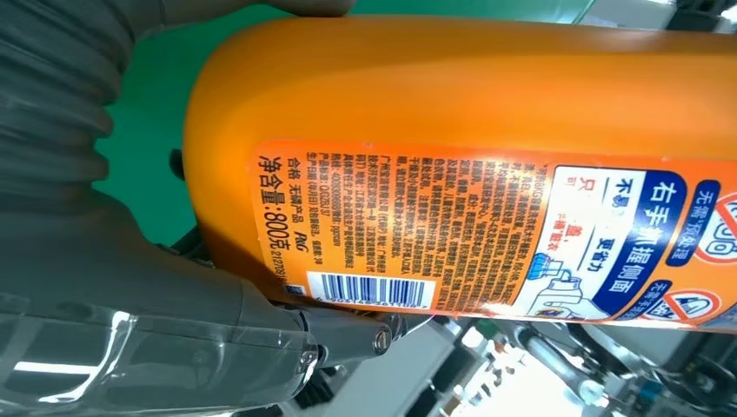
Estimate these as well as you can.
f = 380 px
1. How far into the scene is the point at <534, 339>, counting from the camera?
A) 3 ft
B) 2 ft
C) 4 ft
C) 4 ft
